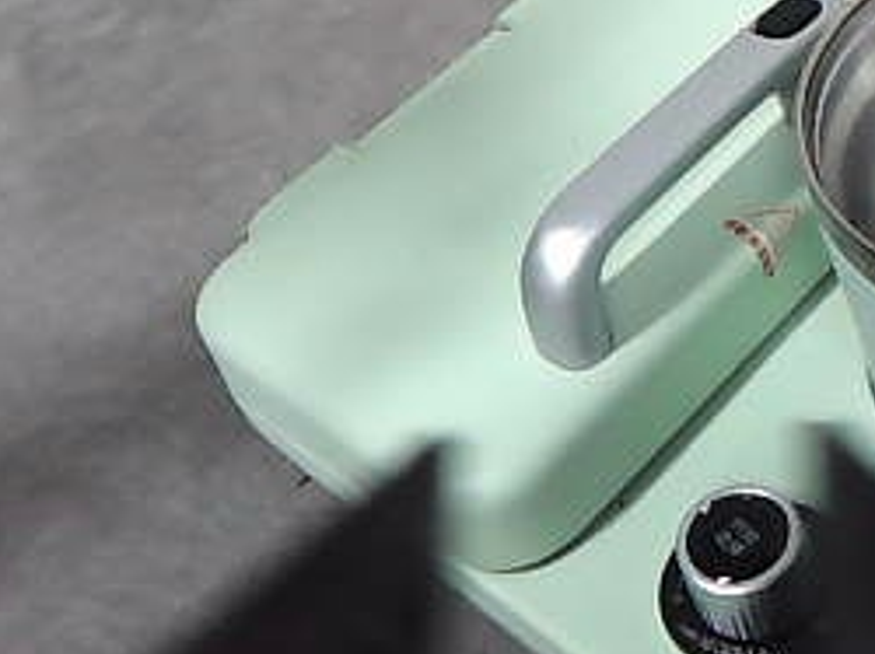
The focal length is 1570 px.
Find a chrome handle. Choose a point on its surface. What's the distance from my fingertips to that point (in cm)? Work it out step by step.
Where the fingertips would meet: at (635, 482), depth ≈ 12.3 cm
Chrome handle: at (575, 232), depth ≈ 42.6 cm
Ahead = object depth - fingertip depth = 42.6 - 12.3 = 30.3 cm
Right of the fingertips ≈ -1.4 cm
Down from the fingertips ≈ 0.5 cm
Total distance = √(ahead² + right² + down²) = √(30.3² + (-1.4)² + 0.5²) = 30.3 cm
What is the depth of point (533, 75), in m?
0.545
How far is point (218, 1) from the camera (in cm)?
83.7
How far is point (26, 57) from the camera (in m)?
0.849
